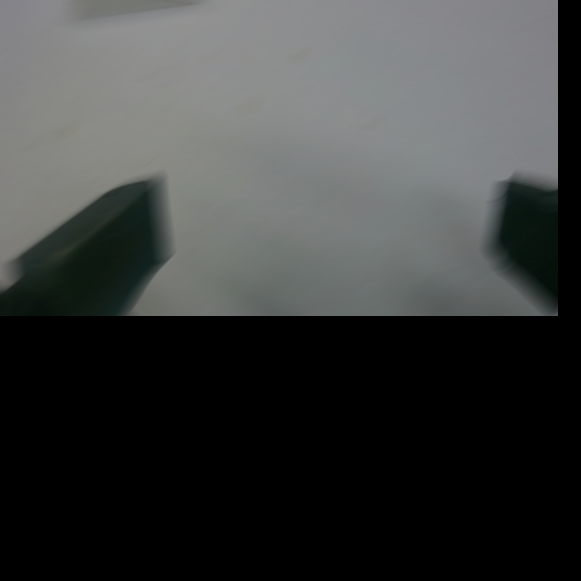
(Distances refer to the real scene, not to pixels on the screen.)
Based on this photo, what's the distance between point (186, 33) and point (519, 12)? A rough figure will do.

189mm

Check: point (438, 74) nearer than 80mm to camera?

no

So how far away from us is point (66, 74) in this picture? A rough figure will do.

193mm

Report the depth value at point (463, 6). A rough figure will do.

191mm

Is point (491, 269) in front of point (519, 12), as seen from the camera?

yes

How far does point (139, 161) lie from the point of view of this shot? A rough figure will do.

153mm

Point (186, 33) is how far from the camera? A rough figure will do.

203mm

